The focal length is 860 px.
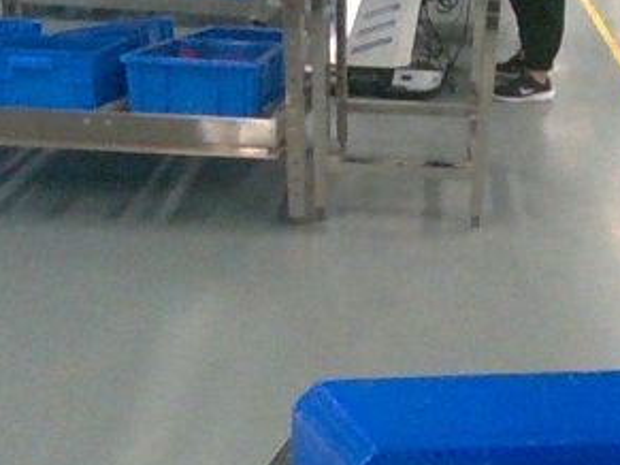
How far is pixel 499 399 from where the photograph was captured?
71mm

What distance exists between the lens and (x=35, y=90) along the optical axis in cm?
237.2

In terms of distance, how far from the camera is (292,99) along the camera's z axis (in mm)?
2366

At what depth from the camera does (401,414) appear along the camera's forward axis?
68 millimetres

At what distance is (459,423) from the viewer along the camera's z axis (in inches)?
2.64

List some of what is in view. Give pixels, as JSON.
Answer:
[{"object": "shelf", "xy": [13, 129]}]

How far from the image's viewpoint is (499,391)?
2.84 inches

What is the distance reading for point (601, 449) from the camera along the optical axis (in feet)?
0.21

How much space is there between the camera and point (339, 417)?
0.07 m
